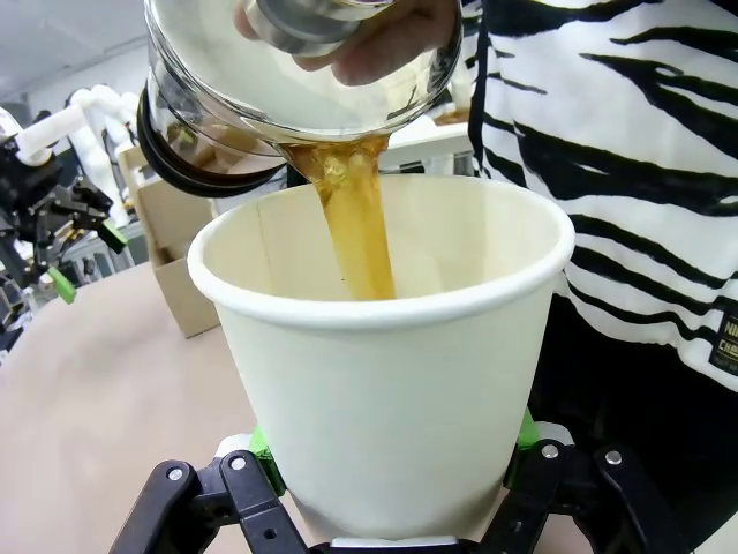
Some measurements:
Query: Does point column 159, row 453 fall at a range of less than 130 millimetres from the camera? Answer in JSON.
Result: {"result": false}
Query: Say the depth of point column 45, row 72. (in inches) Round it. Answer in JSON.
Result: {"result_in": 152}
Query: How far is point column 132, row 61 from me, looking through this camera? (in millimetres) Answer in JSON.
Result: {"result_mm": 4683}
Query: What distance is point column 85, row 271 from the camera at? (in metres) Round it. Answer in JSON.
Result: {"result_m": 1.88}
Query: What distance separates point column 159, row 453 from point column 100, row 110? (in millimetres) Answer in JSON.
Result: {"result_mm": 2261}
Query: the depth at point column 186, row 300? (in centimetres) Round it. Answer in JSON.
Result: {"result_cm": 44}
